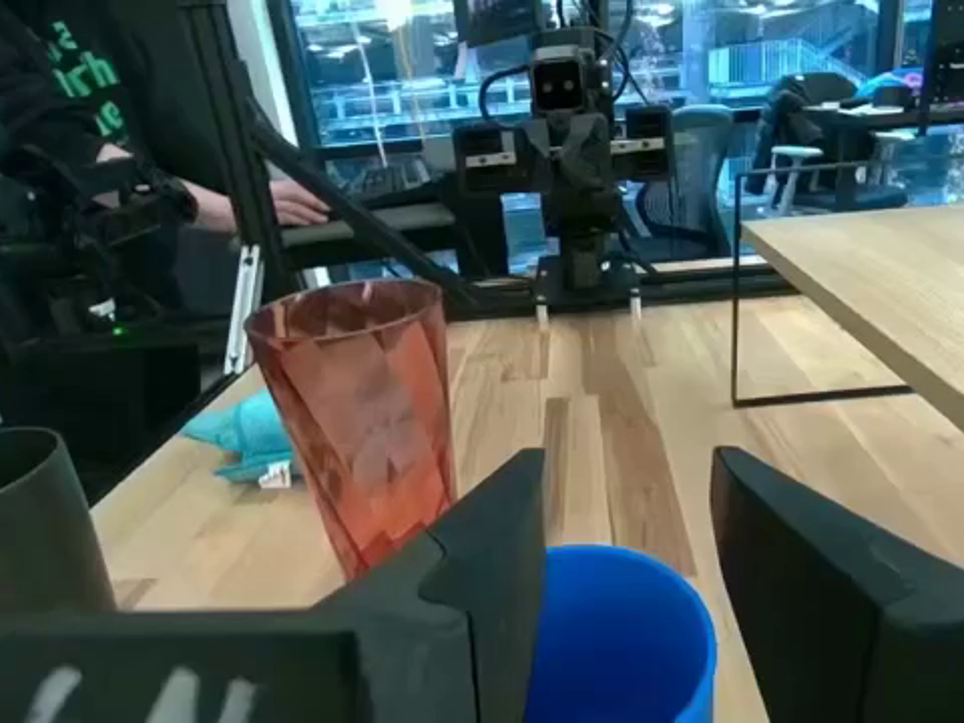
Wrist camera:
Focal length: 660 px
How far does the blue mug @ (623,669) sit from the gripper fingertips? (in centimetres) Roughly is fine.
16 cm

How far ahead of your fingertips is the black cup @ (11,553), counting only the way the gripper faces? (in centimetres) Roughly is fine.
10 cm

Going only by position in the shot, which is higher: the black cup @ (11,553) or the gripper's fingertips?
the gripper's fingertips

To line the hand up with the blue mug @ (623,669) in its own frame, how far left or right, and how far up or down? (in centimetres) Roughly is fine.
1 cm to the right, 13 cm down

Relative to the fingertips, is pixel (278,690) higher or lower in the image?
lower

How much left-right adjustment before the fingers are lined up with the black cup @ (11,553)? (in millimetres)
213 mm to the left

